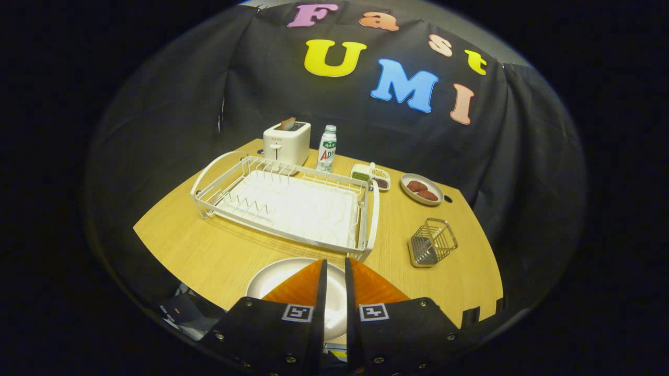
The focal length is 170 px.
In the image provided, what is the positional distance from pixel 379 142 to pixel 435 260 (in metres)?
0.762

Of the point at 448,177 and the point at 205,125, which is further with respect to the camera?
the point at 448,177

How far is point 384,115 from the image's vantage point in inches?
31.52

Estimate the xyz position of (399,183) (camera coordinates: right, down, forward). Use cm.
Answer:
(27.2, -6.0, 72.0)

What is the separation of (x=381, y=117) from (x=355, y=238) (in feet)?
2.459

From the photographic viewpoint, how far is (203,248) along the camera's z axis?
280 millimetres

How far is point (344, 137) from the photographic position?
2.950ft

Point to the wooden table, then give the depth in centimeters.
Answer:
[209, 250], 28.3 centimeters

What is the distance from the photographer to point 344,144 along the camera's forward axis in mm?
928

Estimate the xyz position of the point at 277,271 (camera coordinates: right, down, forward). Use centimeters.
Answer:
(-11.3, 16.6, 27.7)

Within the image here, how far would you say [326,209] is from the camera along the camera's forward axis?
0.466m

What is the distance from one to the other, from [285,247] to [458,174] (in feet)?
3.673

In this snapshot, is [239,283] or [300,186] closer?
[239,283]

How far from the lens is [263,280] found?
0.254 metres

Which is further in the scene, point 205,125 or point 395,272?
point 205,125

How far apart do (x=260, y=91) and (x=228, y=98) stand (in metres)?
0.243

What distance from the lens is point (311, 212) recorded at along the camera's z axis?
1.464 ft

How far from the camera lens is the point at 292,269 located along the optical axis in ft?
0.954
